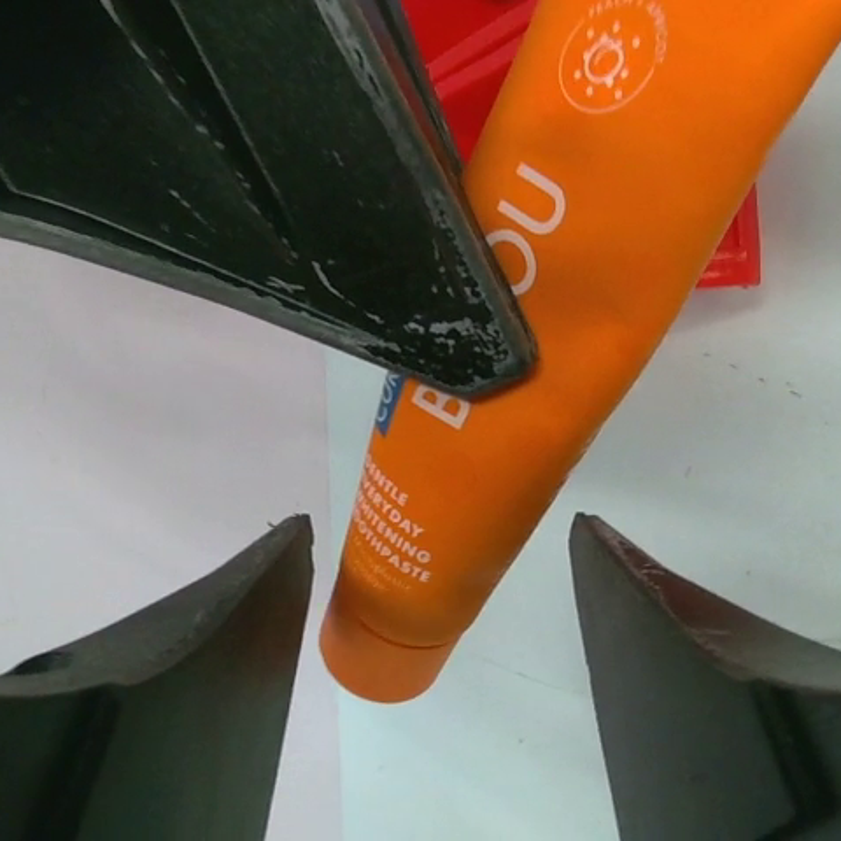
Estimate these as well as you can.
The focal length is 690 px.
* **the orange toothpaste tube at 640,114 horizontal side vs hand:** right
